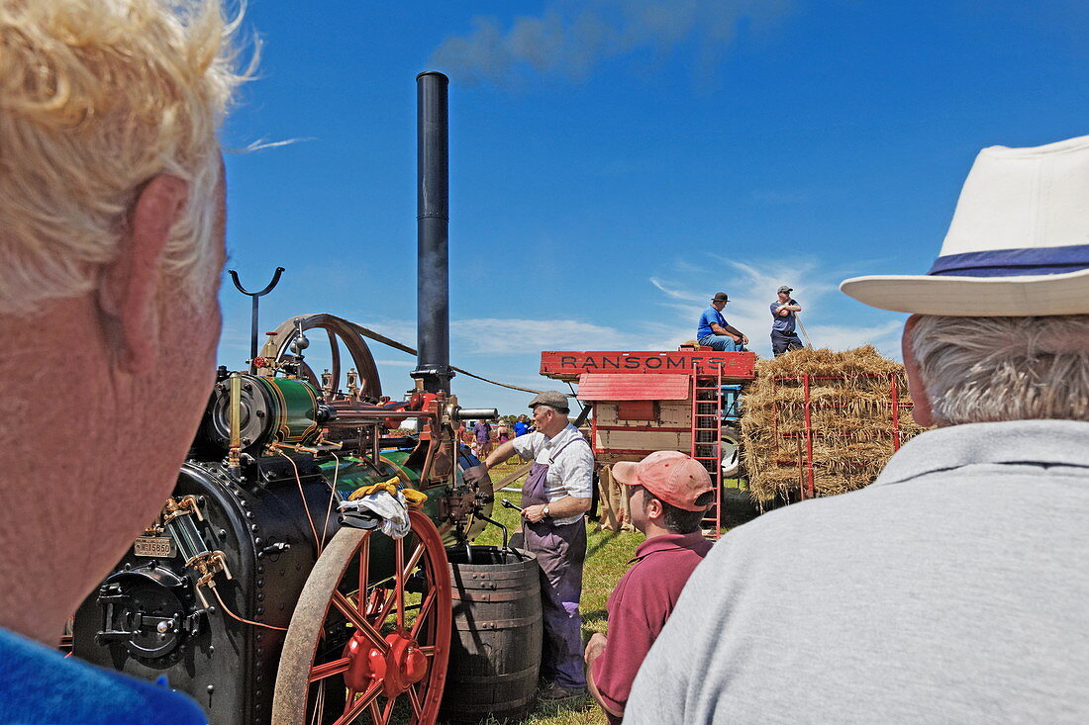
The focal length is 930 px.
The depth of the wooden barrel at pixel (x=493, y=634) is 4.55 m.
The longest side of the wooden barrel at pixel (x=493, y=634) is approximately 0.83 m.
